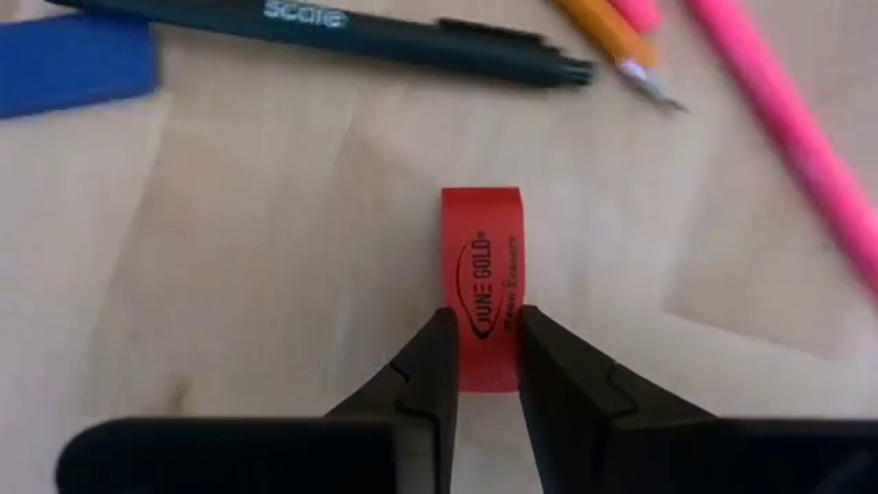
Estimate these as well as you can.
Query: Looking at the red eraser, how wide is it?
Result: around 1.8 cm
Query: Longest visible extent of the red eraser?
Result: around 4.8 cm
Query: So how far away from us is the black pen in this picture?
Result: around 10.9 cm
